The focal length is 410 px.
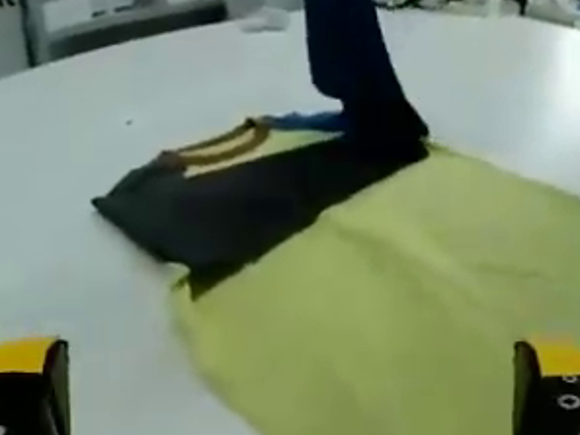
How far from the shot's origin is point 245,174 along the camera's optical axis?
402mm

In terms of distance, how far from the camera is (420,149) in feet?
1.449

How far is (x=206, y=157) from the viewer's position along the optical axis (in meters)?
0.432

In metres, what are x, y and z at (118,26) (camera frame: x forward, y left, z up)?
(2.336, 1.141, 1.212)

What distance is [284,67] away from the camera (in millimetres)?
732

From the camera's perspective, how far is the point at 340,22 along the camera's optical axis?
0.358 m

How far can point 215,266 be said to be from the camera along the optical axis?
298 mm

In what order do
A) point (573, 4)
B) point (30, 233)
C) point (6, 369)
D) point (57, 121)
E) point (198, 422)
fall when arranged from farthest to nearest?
point (573, 4)
point (57, 121)
point (30, 233)
point (198, 422)
point (6, 369)

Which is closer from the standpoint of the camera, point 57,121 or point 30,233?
point 30,233

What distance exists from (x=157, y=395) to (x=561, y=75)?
956 mm

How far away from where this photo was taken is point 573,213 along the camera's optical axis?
336mm

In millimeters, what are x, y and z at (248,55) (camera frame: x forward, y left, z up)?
(823, 88, 338)

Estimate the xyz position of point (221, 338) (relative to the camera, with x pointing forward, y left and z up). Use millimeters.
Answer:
(246, 42, -75)

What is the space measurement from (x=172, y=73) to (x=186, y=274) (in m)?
0.573

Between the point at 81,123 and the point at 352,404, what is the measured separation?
1.716 ft

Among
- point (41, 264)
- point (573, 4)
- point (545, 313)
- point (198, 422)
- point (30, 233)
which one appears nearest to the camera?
point (198, 422)

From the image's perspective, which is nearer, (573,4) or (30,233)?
(30,233)

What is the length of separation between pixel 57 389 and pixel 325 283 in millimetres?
214

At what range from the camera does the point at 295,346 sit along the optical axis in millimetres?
243

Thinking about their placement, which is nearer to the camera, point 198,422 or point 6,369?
point 6,369

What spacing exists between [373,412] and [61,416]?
16.5cm

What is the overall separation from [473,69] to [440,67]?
0.243 ft

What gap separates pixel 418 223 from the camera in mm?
338
